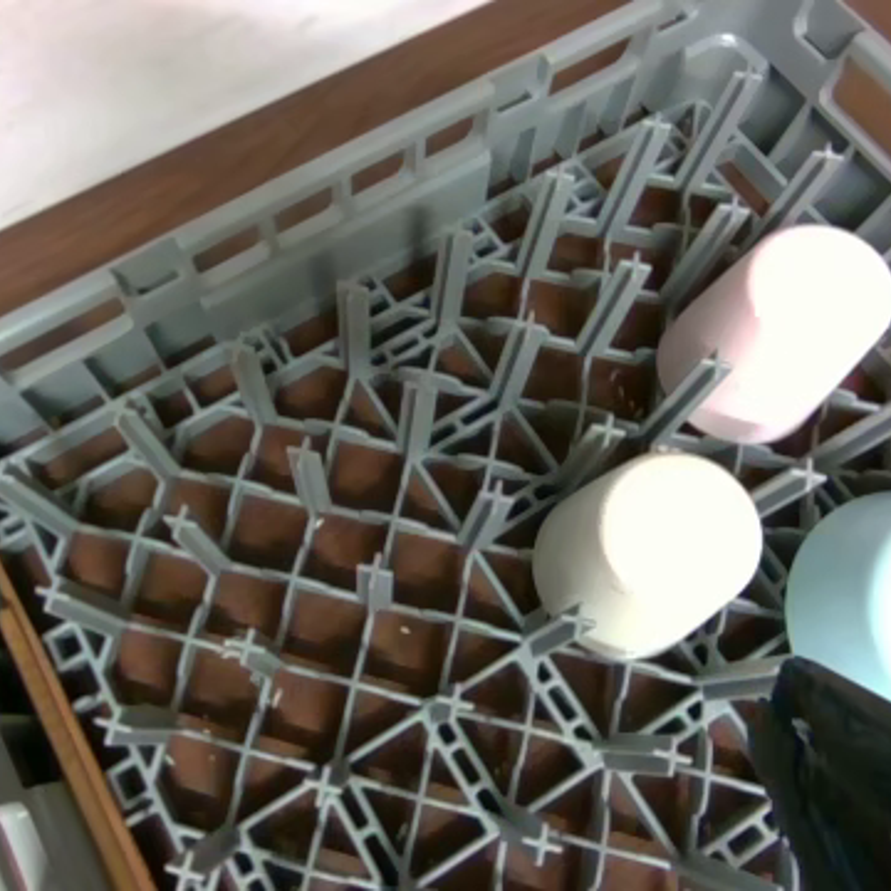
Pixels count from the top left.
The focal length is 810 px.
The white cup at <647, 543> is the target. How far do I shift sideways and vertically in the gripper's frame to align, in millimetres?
102 right, then 77 down
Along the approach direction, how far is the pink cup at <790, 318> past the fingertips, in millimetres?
231
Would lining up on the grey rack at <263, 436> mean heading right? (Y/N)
N.
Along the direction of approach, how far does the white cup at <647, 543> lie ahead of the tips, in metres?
0.168
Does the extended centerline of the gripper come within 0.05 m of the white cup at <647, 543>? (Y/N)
N.
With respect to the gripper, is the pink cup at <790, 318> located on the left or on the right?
right
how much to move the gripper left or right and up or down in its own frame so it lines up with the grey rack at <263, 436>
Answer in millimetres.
46 left, then 92 down
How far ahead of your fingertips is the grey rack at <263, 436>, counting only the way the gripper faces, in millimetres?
292
